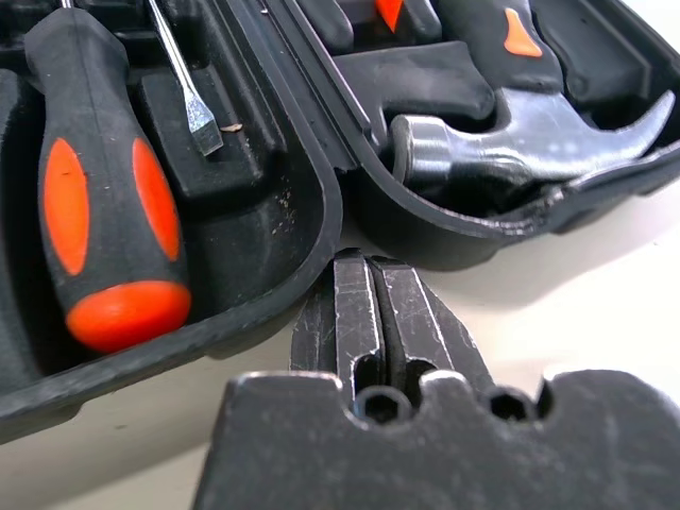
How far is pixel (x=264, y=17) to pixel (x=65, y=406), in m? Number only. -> 0.116
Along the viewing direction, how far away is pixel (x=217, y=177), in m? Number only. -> 0.116
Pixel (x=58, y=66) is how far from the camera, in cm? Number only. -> 10.8
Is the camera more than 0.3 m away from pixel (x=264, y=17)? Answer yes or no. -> No
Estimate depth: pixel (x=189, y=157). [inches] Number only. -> 4.5
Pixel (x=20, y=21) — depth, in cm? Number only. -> 12.5
